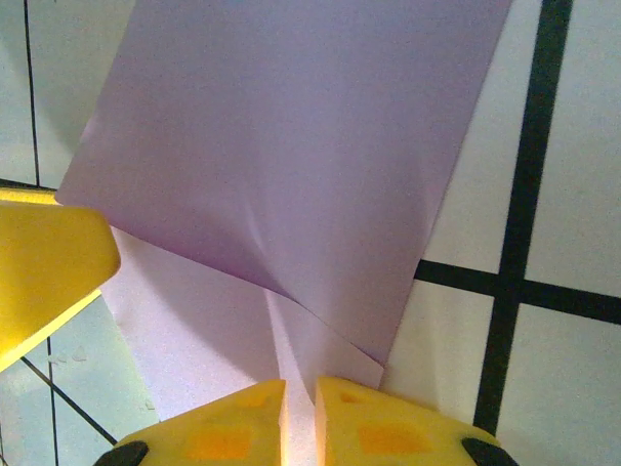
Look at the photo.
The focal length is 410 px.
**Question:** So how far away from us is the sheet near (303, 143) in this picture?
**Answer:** 9 cm

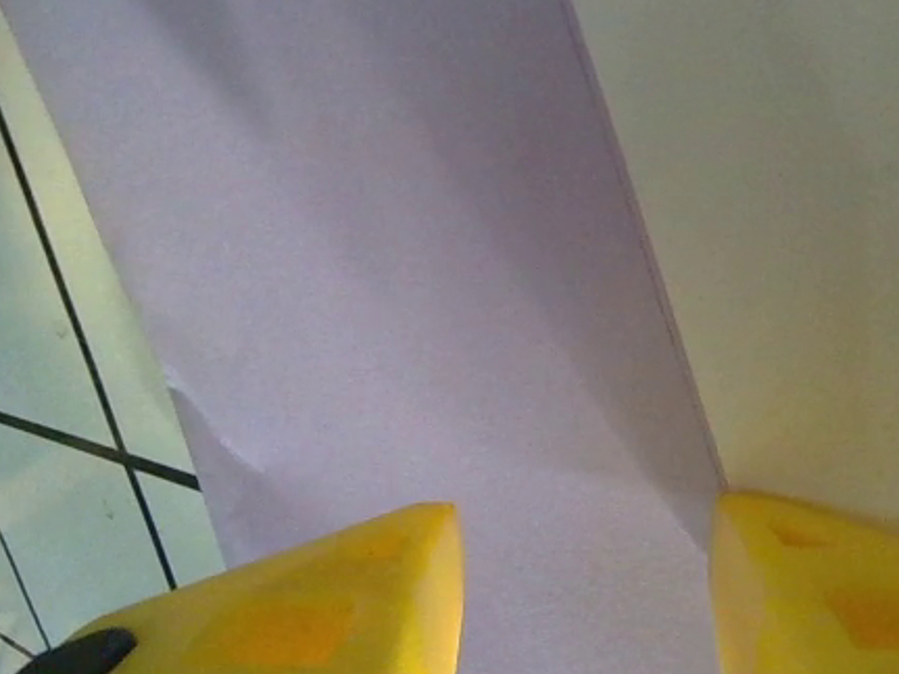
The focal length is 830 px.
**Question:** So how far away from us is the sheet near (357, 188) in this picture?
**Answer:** 11 cm

